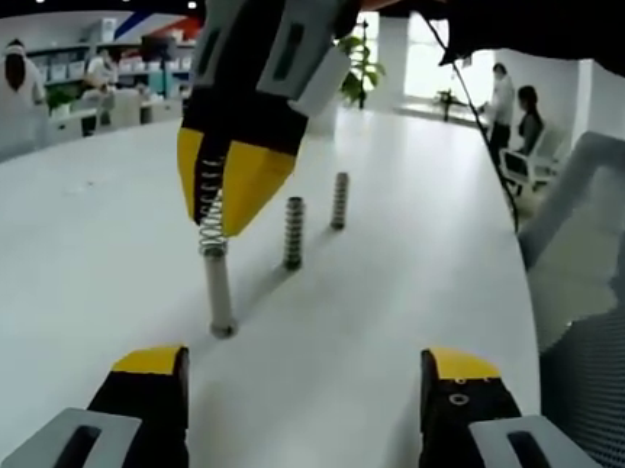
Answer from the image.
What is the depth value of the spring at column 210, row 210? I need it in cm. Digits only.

14.9

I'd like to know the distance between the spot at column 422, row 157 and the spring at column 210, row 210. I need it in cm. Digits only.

66.9

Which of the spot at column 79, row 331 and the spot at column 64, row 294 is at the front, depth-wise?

spot at column 79, row 331

